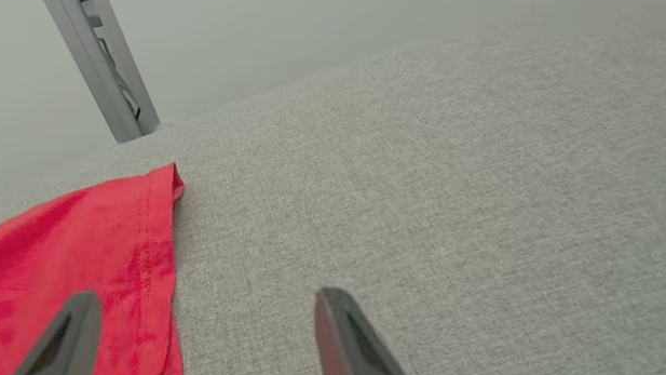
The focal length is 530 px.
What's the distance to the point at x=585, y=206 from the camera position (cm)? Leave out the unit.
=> 23.8
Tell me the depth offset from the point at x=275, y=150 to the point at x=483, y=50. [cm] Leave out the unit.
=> 6.3
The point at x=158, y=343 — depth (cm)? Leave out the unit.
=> 19.8
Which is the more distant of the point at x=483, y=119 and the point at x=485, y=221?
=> point at x=483, y=119
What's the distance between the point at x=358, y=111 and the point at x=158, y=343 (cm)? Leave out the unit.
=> 19.7
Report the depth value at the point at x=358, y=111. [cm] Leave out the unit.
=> 34.3
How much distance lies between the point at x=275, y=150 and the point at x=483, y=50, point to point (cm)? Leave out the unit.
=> 15.5
